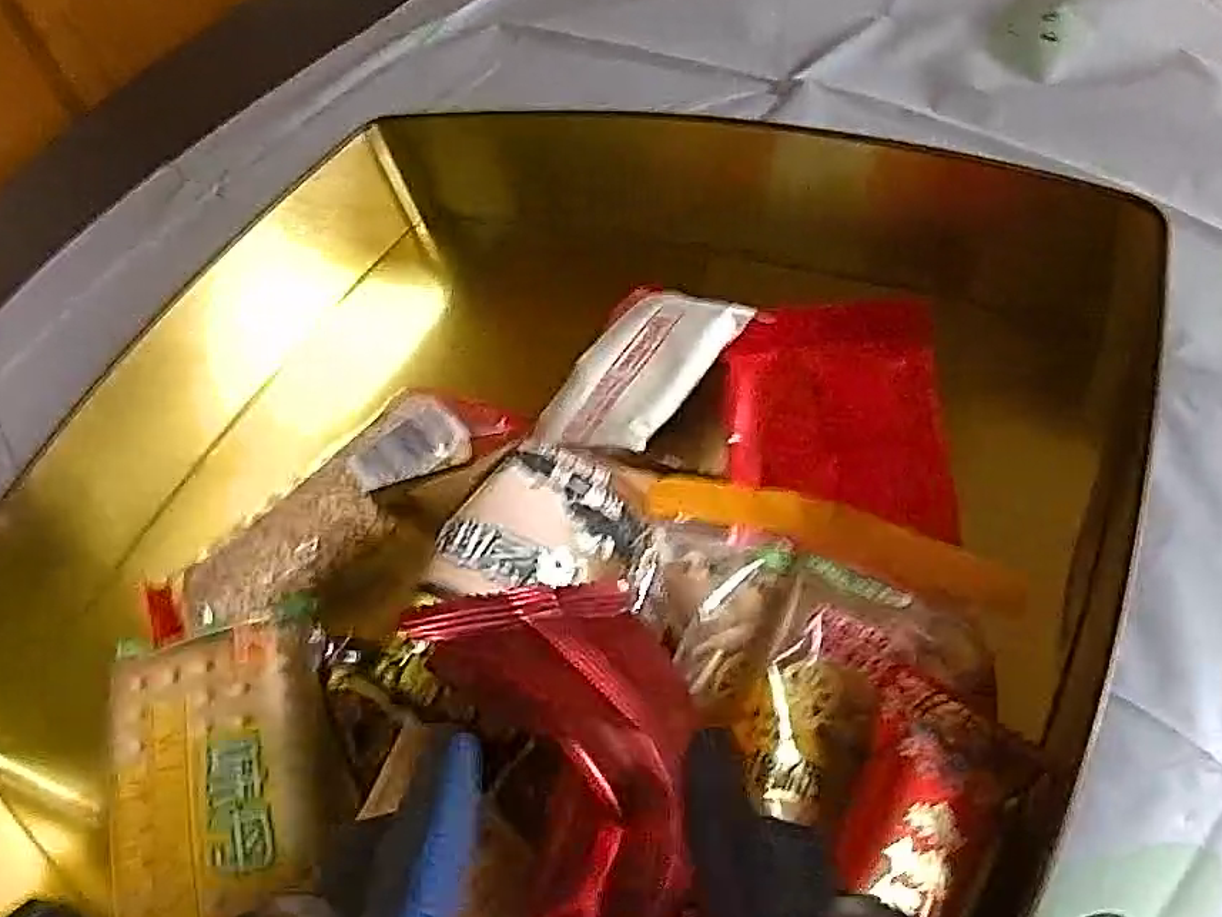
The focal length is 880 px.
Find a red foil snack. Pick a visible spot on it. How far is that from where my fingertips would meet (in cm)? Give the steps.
Where the fingertips would meet: at (581, 756), depth ≈ 12.9 cm
Red foil snack: at (827, 391), depth ≈ 21.0 cm
Ahead = object depth - fingertip depth = 21.0 - 12.9 = 8.1 cm
Right of the fingertips ≈ 6.2 cm
Down from the fingertips ≈ -6.7 cm
Distance = sqrt(ahead^2 + right^2 + down^2) = sqrt(8.1^2 + 6.2^2 + (-6.7)^2) = 12.2 cm
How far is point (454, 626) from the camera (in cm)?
16.7
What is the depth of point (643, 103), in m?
0.339
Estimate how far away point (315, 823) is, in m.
0.166
